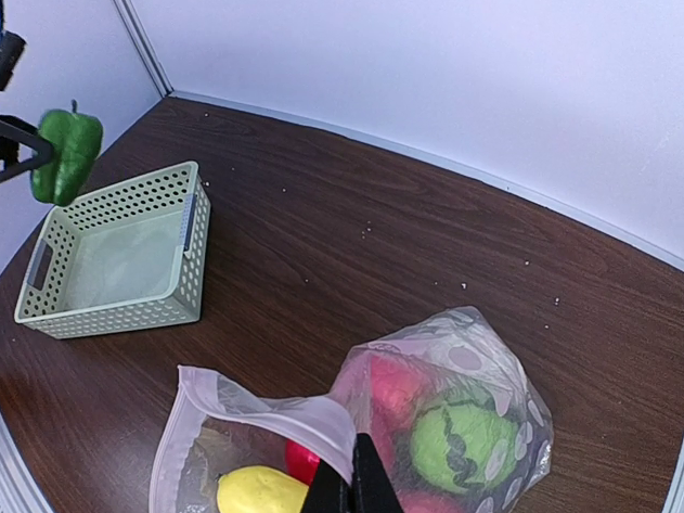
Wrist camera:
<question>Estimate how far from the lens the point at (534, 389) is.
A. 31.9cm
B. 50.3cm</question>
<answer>A</answer>
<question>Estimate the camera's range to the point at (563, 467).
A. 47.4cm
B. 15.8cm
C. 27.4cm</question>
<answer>C</answer>
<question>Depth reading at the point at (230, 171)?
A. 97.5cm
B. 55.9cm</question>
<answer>B</answer>
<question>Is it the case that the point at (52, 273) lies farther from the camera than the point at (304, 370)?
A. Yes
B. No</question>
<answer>A</answer>
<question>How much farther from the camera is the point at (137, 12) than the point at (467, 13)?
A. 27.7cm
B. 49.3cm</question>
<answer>A</answer>
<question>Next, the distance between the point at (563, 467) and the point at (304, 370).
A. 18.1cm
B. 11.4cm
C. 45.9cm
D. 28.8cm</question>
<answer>D</answer>
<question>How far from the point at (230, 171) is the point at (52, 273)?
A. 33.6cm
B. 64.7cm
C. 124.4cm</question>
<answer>A</answer>
